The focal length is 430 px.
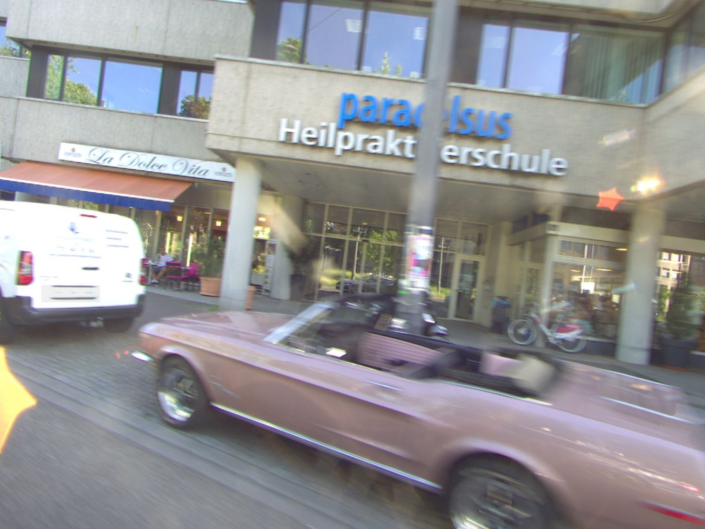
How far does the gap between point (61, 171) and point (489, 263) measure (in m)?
14.8

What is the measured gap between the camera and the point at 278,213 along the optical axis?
15935 mm

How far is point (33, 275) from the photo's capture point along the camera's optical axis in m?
5.64

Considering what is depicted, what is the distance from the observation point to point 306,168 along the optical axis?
1057cm

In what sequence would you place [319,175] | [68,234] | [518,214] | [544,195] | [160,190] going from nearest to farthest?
[68,234], [544,195], [319,175], [518,214], [160,190]

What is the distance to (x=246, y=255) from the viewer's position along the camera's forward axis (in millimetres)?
10405

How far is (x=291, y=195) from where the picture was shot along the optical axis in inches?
590

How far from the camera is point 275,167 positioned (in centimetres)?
1099

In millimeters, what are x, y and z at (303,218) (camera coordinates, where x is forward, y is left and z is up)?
(16146, 1770, 1617)

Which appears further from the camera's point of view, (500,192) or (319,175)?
(319,175)

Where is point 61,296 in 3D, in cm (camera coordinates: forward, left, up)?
(592, 381, -40)

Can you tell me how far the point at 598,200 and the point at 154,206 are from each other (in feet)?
40.8

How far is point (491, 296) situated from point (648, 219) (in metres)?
5.77

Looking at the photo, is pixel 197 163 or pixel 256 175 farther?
pixel 197 163

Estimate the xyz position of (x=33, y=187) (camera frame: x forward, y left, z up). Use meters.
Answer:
(14.21, 9.94, 2.30)

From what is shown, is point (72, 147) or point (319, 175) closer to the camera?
point (319, 175)

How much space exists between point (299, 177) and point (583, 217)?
727 centimetres

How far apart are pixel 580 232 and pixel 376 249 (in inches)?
574

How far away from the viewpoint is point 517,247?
14.2m

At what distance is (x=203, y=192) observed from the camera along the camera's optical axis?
53.0 ft

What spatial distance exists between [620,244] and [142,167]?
14492mm

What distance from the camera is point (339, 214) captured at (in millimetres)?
18425

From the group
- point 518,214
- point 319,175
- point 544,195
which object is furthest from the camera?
point 518,214
